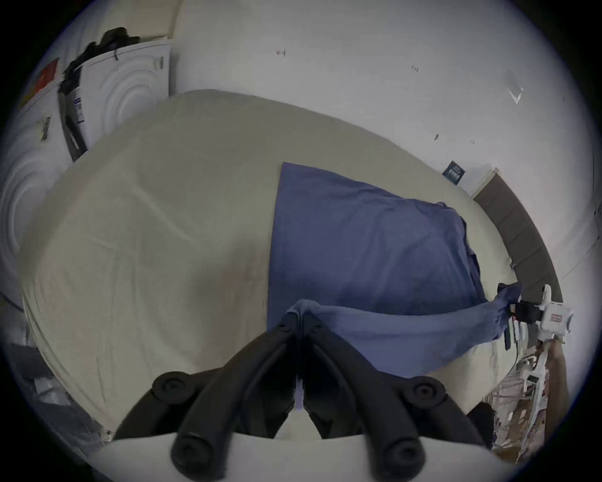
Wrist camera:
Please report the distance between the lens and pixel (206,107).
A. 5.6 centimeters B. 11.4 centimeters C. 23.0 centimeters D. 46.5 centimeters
D
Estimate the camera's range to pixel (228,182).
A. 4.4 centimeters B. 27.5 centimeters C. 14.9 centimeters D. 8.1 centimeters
B
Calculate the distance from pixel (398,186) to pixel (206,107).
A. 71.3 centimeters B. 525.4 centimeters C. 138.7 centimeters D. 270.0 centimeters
A
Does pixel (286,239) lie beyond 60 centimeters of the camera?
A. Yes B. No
B
